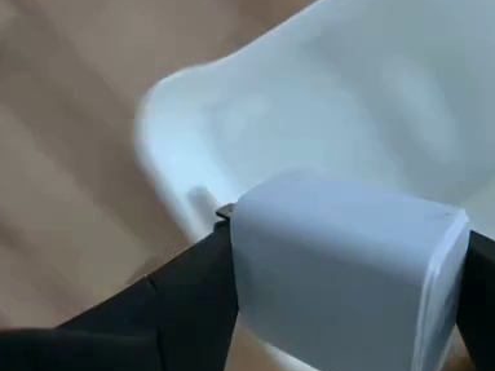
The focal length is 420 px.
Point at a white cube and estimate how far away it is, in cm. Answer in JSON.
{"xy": [337, 282], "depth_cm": 8.2}
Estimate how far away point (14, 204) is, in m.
0.232
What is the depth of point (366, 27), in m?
0.229
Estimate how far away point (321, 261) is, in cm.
8.3
